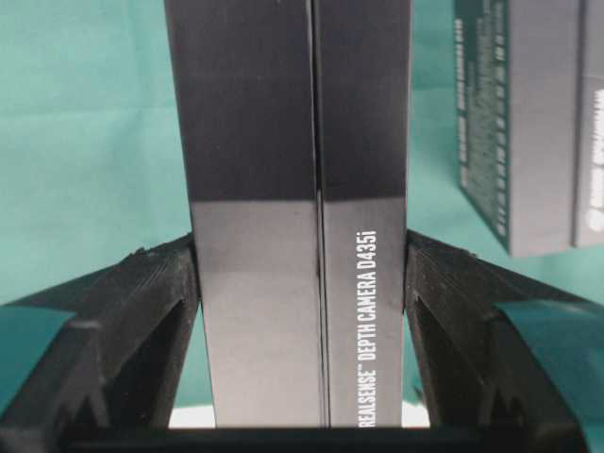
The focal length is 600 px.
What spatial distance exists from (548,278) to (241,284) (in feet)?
1.13

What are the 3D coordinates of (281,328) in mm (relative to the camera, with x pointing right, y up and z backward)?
(-3, -27, -149)

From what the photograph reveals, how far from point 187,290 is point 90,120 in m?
0.25

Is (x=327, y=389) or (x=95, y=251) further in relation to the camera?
(x=95, y=251)

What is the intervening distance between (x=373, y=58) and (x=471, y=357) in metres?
0.06

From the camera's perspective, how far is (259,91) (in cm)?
12.8

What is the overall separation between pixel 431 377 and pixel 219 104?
77 mm

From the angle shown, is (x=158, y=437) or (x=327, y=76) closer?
(x=158, y=437)

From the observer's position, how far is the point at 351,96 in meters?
0.13

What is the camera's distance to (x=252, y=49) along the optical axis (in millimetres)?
124

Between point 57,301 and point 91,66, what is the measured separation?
0.909 ft

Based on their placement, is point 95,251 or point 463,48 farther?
point 95,251

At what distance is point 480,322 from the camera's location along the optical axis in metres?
0.10

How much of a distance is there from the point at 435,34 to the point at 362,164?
0.821 feet

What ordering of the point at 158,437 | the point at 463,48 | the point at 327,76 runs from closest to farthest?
1. the point at 158,437
2. the point at 327,76
3. the point at 463,48

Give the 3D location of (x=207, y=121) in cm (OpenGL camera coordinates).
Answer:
(-1.8, 2.2, -13.0)

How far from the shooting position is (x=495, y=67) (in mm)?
297

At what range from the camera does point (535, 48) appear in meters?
0.28

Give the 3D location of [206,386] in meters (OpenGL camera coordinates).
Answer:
(-0.064, -0.123, -0.448)

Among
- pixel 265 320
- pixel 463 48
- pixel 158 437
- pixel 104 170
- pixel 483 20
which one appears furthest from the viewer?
pixel 104 170

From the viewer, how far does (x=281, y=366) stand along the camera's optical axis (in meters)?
0.15

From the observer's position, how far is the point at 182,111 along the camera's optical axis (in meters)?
0.13

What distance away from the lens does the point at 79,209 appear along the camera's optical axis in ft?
1.26
